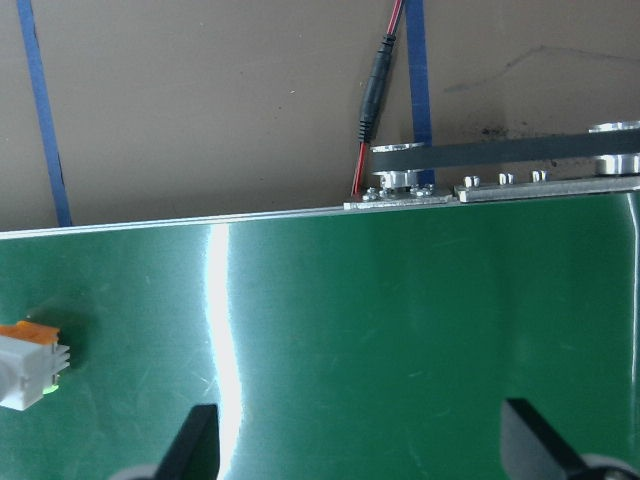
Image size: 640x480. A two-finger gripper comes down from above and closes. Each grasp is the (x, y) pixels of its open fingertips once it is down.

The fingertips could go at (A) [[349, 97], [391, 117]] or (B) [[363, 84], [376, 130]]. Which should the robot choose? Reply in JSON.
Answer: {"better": "A", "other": "too_narrow"}

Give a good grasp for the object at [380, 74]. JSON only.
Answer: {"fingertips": [[346, 89], [402, 103]]}

